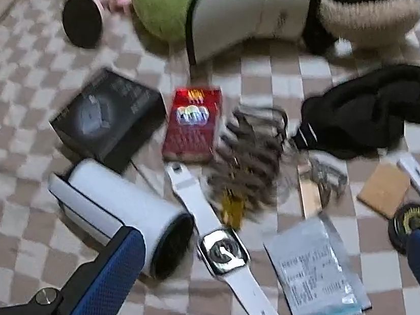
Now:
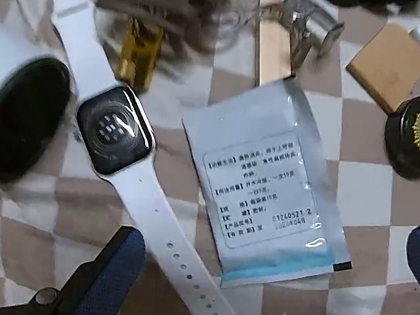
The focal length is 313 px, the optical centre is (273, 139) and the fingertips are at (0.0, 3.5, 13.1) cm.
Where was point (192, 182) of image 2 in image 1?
[273, 276]
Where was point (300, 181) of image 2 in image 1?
[335, 266]
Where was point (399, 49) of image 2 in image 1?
[389, 178]
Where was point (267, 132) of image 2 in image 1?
[312, 242]
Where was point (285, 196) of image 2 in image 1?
[328, 275]
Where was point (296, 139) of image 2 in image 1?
[329, 243]
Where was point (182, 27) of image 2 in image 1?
[256, 192]
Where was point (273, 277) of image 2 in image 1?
out of view
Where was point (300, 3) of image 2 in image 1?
[321, 168]
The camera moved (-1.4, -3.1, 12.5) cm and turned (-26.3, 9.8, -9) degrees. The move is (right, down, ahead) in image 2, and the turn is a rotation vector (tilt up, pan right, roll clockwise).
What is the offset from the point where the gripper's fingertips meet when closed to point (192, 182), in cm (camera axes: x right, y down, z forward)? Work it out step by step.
Same point in image 1: (273, 276)
Lens distortion: too large to triangulate
Estimated depth ≈ 16.1 cm
Right of the camera ≈ -4.3 cm
Down from the camera ≈ 2.3 cm
From the fingertips = (right, down, depth) - fingertips = (-4.3, 2.3, 16.1) - (0.0, 3.5, 13.1) = (-4.3, -1.2, 3.0) cm
Between the fingers? no
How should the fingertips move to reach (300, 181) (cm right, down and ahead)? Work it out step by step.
Same point in image 1: (335, 266)
Lens distortion: too large to triangulate
Estimated depth ≈ 14.9 cm
Right of the camera = (x - centre x) · depth / focal length = (300 - 273) · 14.9 / 313 = 1.3 cm
Down from the camera = (y - centre y) · depth / focal length = (181 - 139) · 14.9 / 313 = 2.0 cm
From the fingertips = (right, down, depth) - fingertips = (1.3, 2.0, 14.9) - (0.0, 3.5, 13.1) = (1.3, -1.5, 1.8) cm
Between the fingers? no
